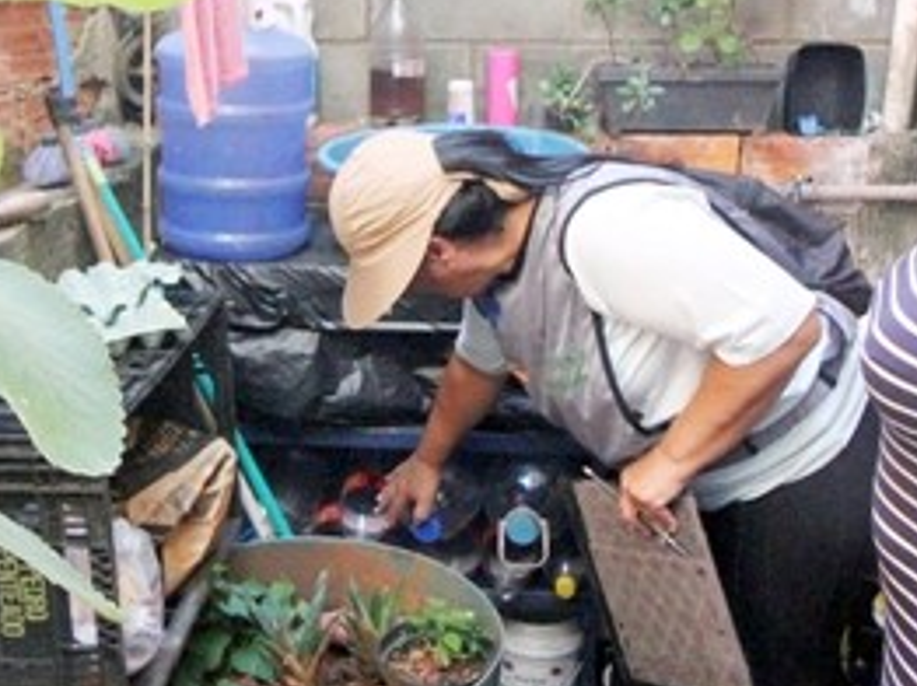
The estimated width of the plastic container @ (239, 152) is 0.26 m.
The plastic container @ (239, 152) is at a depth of 2.55 m.
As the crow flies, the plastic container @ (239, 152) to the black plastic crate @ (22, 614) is 1.06 m.
